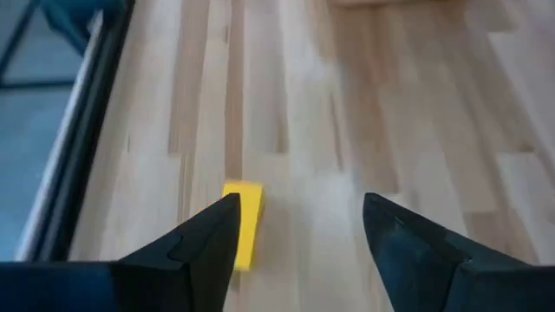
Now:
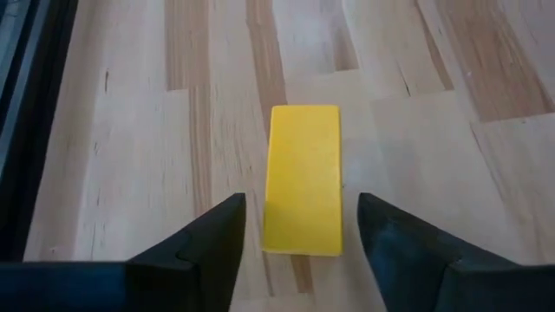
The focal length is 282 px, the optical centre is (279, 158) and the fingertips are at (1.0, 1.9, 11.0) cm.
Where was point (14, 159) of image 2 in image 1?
[70, 195]
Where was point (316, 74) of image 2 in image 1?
[264, 153]
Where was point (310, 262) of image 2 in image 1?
[240, 275]
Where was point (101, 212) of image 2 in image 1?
[118, 240]
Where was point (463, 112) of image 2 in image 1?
[346, 189]
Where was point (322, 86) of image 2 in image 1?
[265, 163]
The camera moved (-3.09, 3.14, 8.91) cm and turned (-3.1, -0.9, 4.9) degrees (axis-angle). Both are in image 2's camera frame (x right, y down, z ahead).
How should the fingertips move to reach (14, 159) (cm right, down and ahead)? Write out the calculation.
Same point in image 1: (70, 195)
Lens distortion: small
Corrected for the turn = (70, 195) rotated by (3.1, 0.9, -4.9) degrees = (81, 196)
Disparity in x = 81 - 14 = 67 px
Pixels from centre = 81 - 279 = -198 px
Depth = (focal length · move right - pixels from centre · move ahead) / disparity = (282 · (-3.09) - (-198) · 8.91) / 67 = (-871.38 - (-1764.18)) / 67 = 892.8 / 67 = 13.3 cm
Right of the camera ≈ -12.7 cm
Down from the camera ≈ 0.0 cm
From the fingertips = (right, down, depth) - fingertips = (-12.7, 0.0, 13.3) - (1.0, 1.9, 11.0) = (-13.7, -1.9, 2.3) cm
Is that point where the fingertips would close? no
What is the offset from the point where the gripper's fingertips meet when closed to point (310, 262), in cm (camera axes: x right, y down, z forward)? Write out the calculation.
Same point in image 1: (240, 275)
Lens distortion: small
Corrected for the turn = (240, 275) rotated by (3.1, 0.9, -4.9) degrees = (255, 260)
Disparity in x = 255 - 310 = -55 px
Pixels from centre = 255 - 279 = -24 px
Depth = (focal length · move right - pixels from centre · move ahead) / disparity = (282 · (-3.09) - (-24) · 8.91) / (-55) = (-871.38 - (-213.84)) / (-55) = -657.54 / (-55) = 12.0 cm
Right of the camera = (x - centre x) · depth / focal length = (310 - 279) · 12.0 / 282 = 1.3 cm
Down from the camera = (y - centre y) · depth / focal length = (262 - 158) · 12.0 / 282 = 4.4 cm
From the fingertips = (right, down, depth) - fingertips = (1.3, 4.4, 12.0) - (1.0, 1.9, 11.0) = (0.3, 2.5, 1.0) cm
Is that point where the fingertips would close? no
